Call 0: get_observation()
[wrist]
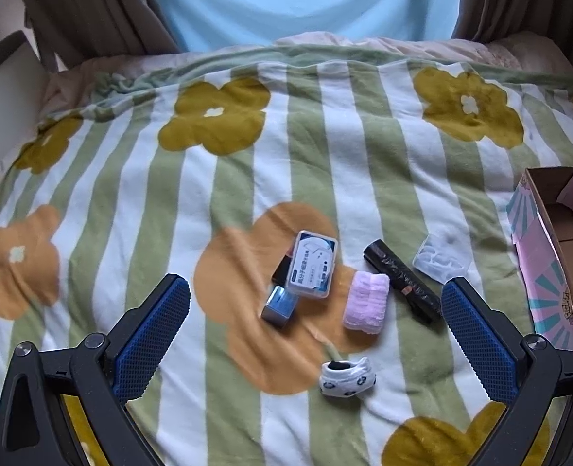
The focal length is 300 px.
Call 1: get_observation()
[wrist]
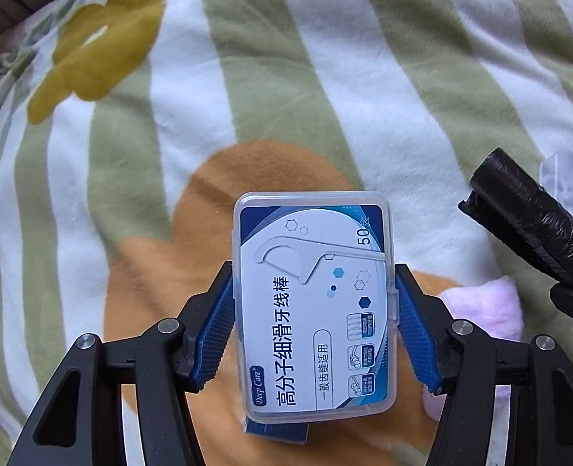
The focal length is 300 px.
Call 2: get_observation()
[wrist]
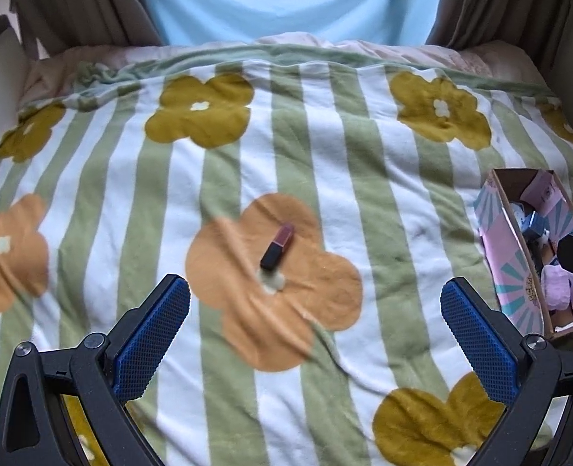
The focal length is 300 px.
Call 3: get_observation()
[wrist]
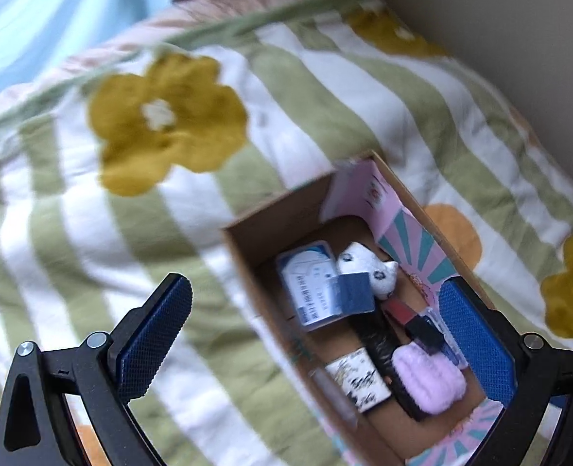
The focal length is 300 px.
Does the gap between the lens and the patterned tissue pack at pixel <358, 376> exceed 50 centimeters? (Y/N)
N
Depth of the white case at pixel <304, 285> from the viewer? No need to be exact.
31 centimeters
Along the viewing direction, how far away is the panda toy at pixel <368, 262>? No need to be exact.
31 centimeters
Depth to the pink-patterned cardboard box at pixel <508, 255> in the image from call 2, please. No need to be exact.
39 centimeters
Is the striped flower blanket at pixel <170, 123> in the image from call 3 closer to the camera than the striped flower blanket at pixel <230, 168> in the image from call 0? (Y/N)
Y
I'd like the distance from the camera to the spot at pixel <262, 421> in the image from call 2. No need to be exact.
34 centimeters
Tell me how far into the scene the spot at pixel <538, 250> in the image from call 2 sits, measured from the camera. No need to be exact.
42 centimeters
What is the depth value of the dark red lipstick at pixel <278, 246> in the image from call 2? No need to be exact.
47 centimeters
